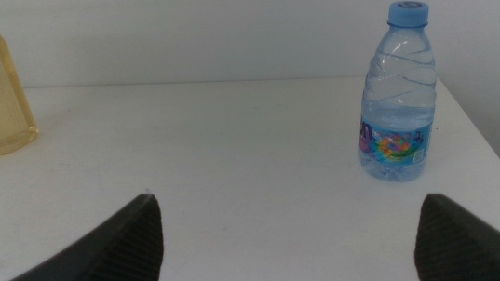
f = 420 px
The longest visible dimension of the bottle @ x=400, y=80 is 16.5 cm.
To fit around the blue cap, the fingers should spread 2.9 cm.
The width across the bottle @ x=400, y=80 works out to 6.1 cm.
